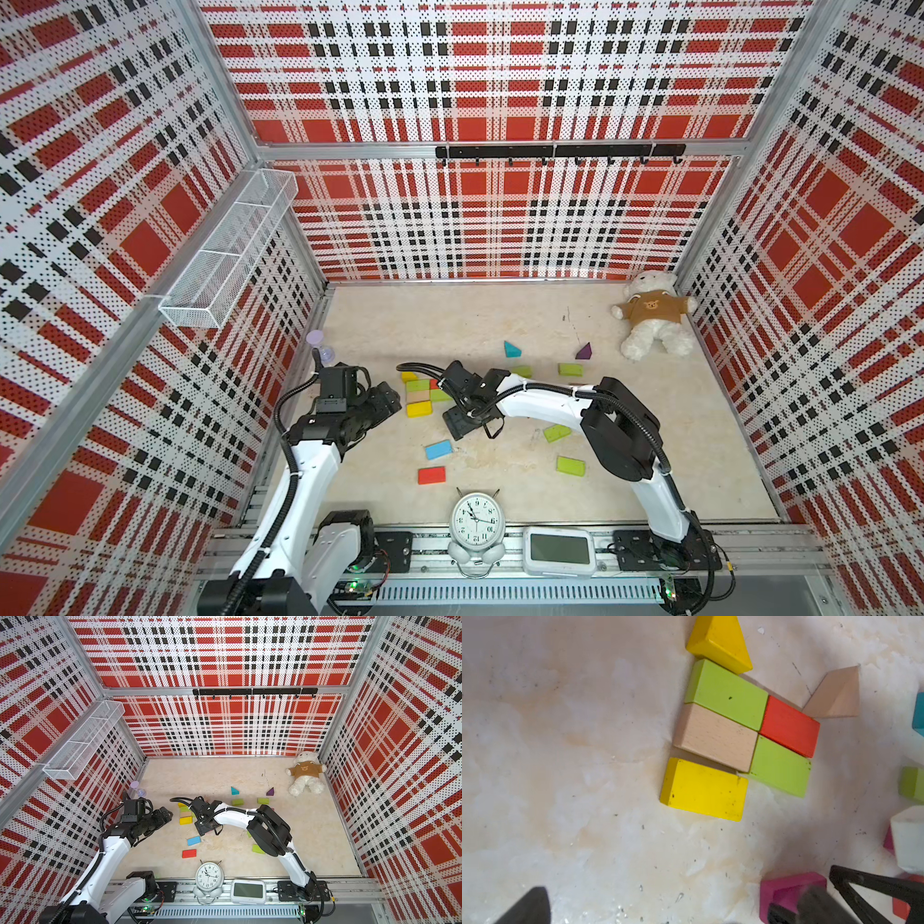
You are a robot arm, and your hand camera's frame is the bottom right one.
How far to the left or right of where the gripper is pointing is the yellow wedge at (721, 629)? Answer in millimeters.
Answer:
right: 30 millimeters
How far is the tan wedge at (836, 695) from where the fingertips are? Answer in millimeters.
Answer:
220 millimeters
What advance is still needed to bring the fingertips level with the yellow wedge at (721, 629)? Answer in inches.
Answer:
5.7 inches
